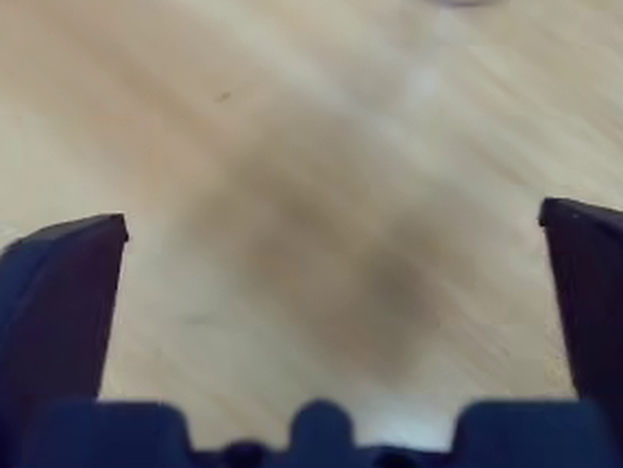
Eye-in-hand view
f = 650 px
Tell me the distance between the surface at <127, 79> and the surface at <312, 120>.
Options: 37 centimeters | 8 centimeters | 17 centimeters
8 centimeters
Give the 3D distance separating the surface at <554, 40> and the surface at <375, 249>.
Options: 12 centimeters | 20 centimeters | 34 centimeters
12 centimeters
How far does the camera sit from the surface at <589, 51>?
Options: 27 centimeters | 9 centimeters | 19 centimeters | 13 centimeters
27 centimeters
